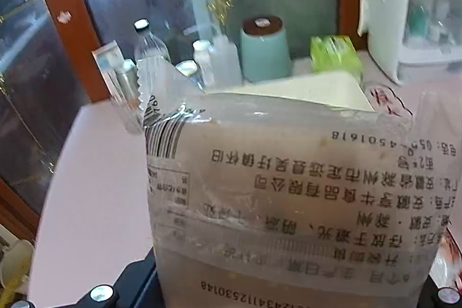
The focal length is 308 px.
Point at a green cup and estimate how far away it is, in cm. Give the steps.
Pixel: (266, 51)
Endpoints: (240, 52), (287, 44)
Size in pixels = √((287 − 240)² + (52 − 44)²) = 48 px
Real size ≈ 10.3 cm
Depth = focal length × real size / size in pixels = 308 × 10.3 / 48 = 66.1 cm
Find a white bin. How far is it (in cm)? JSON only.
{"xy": [303, 91], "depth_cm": 56.7}
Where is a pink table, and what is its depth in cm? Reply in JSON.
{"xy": [98, 175], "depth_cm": 54.7}
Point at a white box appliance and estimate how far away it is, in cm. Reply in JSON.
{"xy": [428, 26], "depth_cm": 55.6}
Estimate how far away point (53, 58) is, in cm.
68.9
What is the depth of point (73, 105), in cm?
82.8
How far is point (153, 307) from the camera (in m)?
0.079
